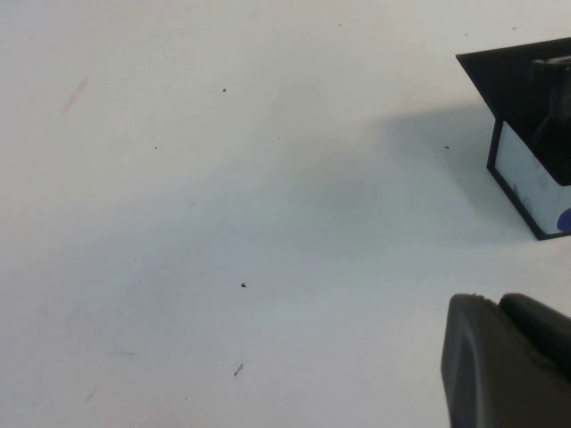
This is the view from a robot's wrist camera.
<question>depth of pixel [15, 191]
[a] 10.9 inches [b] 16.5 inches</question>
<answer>b</answer>
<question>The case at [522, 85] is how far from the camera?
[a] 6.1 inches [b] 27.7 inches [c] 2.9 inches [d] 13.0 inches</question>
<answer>d</answer>
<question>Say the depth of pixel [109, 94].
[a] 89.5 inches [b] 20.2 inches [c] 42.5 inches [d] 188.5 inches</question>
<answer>b</answer>
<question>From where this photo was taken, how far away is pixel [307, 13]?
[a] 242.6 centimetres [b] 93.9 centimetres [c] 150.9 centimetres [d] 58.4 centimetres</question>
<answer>d</answer>
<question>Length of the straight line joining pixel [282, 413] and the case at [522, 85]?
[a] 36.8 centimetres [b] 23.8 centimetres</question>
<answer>b</answer>
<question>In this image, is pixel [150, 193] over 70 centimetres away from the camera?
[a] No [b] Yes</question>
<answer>a</answer>
